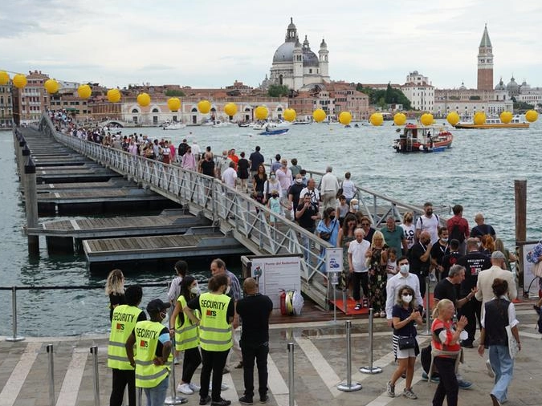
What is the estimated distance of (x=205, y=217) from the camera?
25894 mm

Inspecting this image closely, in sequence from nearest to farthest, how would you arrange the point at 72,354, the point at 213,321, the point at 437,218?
1. the point at 213,321
2. the point at 72,354
3. the point at 437,218

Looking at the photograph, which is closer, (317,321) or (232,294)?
(232,294)

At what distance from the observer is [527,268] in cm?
1387

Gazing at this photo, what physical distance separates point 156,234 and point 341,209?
10475 millimetres

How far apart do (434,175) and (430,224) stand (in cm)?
5264

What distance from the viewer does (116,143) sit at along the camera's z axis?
50.3 metres

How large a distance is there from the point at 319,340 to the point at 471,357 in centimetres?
207

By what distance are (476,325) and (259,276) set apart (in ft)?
10.7

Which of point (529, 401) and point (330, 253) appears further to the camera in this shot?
point (330, 253)

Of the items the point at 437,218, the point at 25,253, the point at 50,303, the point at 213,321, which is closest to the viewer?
the point at 213,321

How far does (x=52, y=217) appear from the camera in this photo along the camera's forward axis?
36.4m

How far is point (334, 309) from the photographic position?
1257cm

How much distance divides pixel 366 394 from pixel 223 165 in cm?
1942

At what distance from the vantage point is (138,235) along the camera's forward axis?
2565 centimetres

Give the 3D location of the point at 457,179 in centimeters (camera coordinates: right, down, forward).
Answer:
(1368, -174, 6208)

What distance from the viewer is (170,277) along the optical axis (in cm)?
2266

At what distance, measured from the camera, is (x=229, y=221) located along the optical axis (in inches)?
869

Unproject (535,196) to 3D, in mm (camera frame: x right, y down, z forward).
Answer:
(15691, -404, 49908)

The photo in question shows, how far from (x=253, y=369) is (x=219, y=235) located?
543 inches

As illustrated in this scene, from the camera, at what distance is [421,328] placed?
485 inches

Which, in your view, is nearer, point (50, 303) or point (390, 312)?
point (390, 312)

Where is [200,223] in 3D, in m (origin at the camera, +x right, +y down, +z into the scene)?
(-2.17, 0.63, 26.29)
